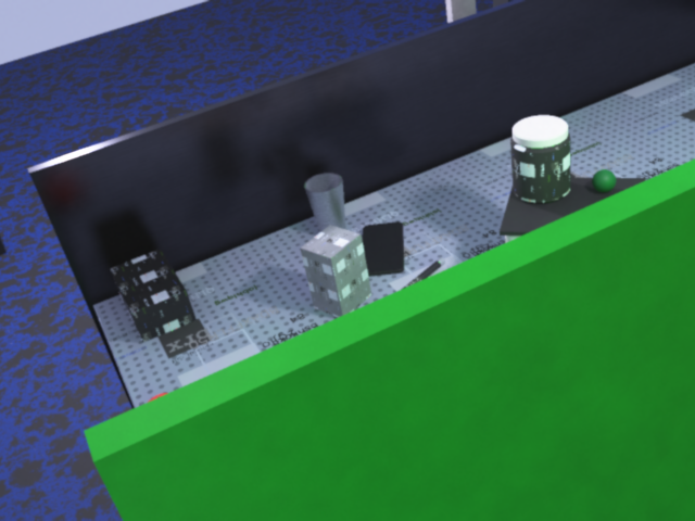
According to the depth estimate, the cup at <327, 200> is 4.7 ft from the camera.
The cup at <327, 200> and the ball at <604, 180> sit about 1.6 ft from each other.
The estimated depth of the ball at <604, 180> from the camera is 3.9 ft.
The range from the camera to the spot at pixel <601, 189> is 4.0 ft.
